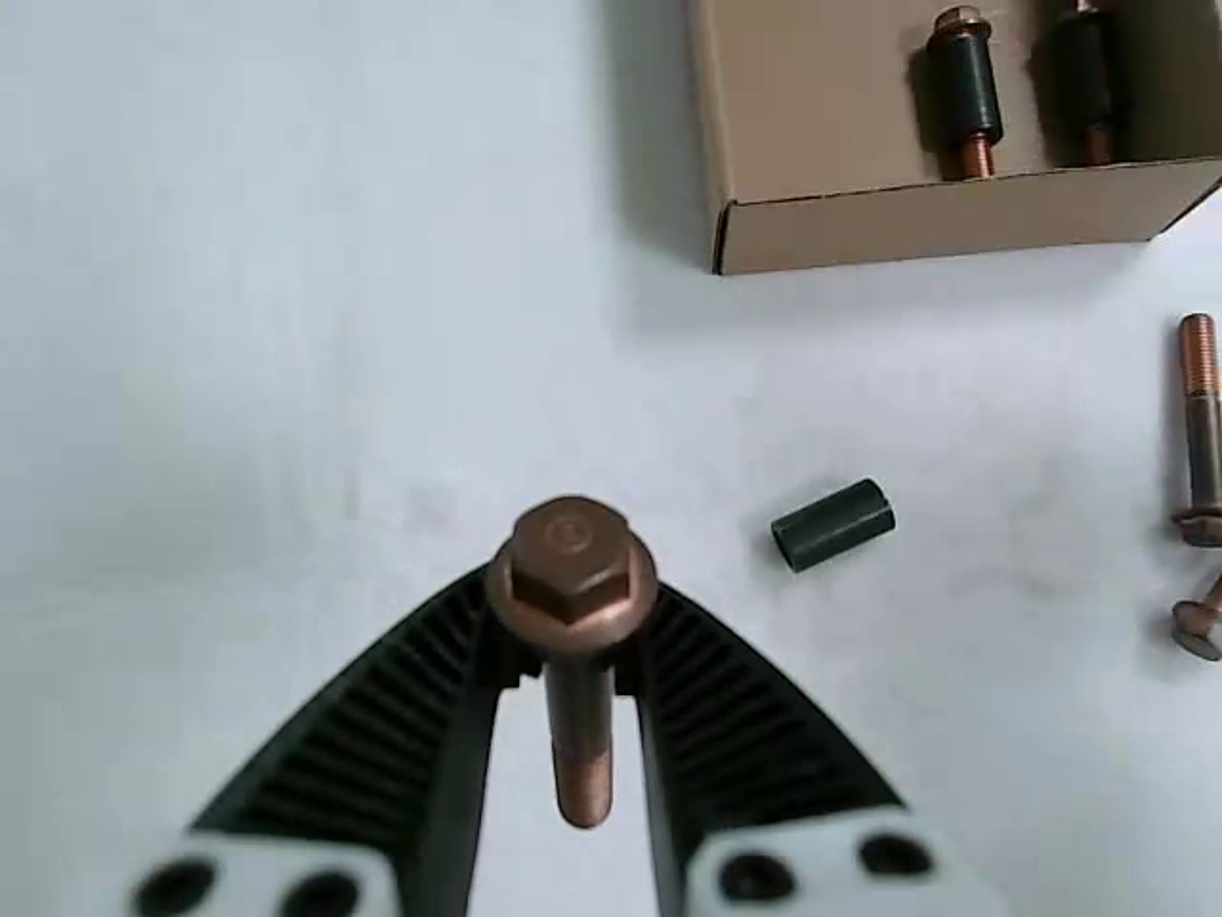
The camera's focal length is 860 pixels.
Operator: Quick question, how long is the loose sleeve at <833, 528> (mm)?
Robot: 37 mm
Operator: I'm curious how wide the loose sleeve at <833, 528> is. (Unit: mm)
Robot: 17 mm
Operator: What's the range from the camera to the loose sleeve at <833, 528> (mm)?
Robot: 262 mm
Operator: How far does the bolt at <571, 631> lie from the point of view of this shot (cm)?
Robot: 11.1 cm
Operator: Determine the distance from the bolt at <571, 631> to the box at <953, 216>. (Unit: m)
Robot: 0.211 m
